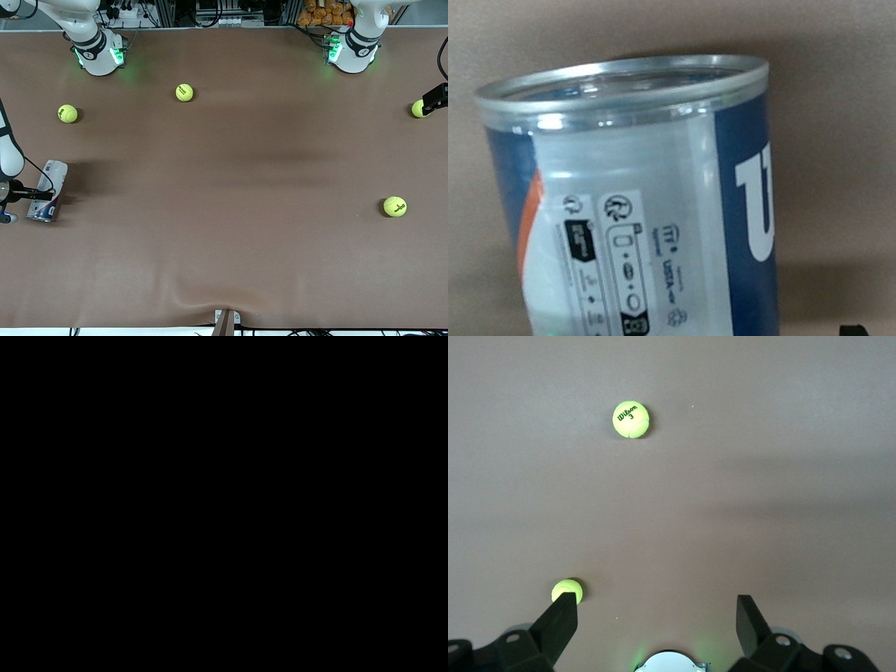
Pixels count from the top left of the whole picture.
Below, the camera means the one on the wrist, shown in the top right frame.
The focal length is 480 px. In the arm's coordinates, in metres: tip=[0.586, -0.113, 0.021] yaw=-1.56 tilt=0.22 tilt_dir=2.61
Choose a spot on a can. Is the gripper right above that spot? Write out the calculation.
Can: at (639, 234)
Going straight down, the gripper lands at: (698, 335)
Error right in the picture ≈ -0.004 m
Error up in the picture ≈ 0.057 m
Picture right, in the arm's axes = (cos(yaw), sin(yaw)) = (cos(-1.56), sin(-1.56)) = (0.011, -1.000)
Picture up, in the arm's axes = (-sin(yaw), cos(yaw)) = (1.000, 0.011)
Move = error right × picture right + error up × picture up = -0.004 × (0.011, -1.000) + 0.057 × (1.000, 0.011) = (0.057, 0.005) m
Goal = tip + move = (0.586, -0.113) + (0.057, 0.005) = (0.643, -0.108) m
Distance to move = √(0.057² + 0.005²) = 0.057 m
Lined up (within 0.02 m)? 0.057 ≥ 0.02, so no
